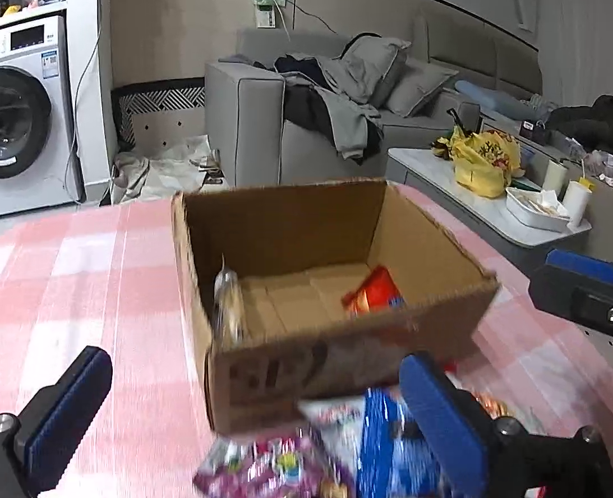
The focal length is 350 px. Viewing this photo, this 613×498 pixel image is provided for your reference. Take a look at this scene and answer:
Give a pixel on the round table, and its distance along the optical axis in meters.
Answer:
(52, 323), 0.306 meters

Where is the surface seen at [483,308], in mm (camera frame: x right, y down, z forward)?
(161, 52, 281)

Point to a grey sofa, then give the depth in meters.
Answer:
(304,155), 1.934 meters

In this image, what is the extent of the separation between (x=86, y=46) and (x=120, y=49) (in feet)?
2.371

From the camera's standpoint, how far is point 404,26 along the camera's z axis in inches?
105.07

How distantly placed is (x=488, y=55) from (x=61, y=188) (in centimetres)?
436.0

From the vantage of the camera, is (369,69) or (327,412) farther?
(369,69)

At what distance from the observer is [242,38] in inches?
85.10

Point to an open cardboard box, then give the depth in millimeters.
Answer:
(426, 303), 236 millimeters

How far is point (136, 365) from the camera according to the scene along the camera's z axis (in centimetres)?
29.2

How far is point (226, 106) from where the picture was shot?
1.759m

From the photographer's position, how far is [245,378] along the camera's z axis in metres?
0.212

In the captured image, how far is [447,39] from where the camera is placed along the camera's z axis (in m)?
2.901

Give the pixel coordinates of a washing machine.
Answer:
(1, 123)

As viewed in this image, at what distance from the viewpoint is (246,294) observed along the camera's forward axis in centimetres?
39.1

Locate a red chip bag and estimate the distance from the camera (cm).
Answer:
[376, 291], 37.8 cm

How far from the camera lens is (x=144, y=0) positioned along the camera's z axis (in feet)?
5.589

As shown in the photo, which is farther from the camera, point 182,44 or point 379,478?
point 182,44

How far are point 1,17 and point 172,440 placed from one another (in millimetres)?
2165

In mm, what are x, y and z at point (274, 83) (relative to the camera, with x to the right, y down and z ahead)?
(-137, -815, 1570)

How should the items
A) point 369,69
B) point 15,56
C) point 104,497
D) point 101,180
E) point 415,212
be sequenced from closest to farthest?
point 104,497, point 415,212, point 15,56, point 101,180, point 369,69

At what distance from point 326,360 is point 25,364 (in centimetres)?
30.2
